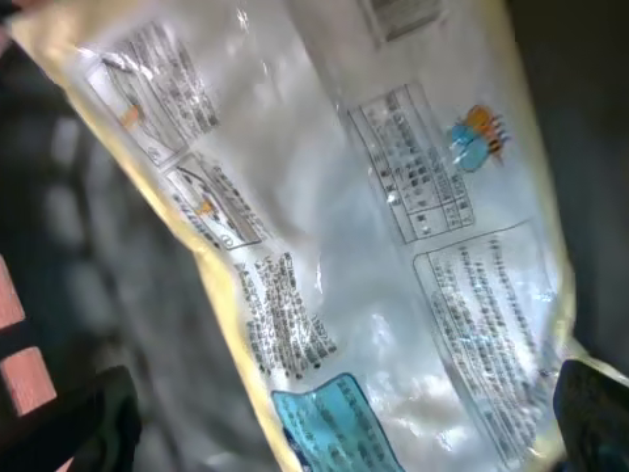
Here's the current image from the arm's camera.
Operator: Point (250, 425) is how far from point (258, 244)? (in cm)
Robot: 8.5
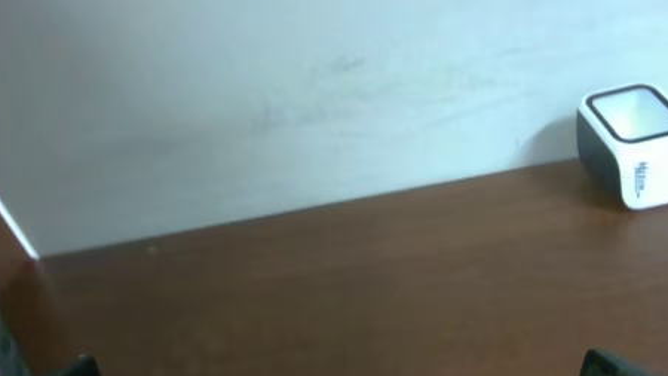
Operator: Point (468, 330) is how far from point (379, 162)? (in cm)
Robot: 28.8
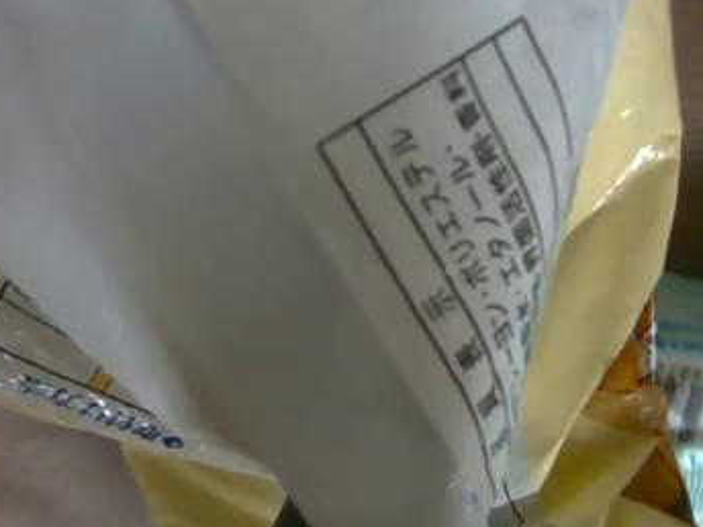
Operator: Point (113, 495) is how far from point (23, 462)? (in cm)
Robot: 2.0
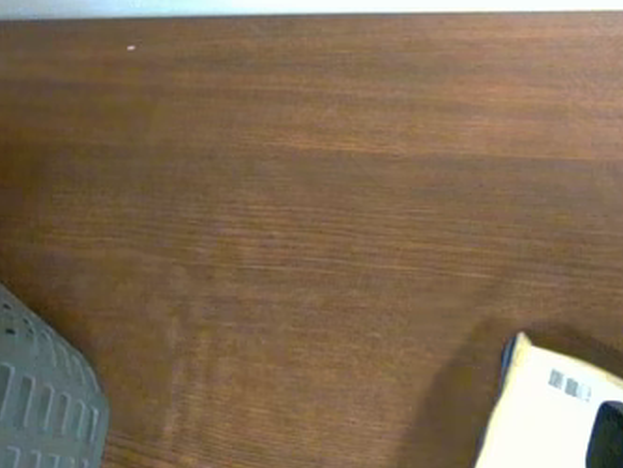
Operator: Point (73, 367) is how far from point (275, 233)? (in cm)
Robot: 18.1
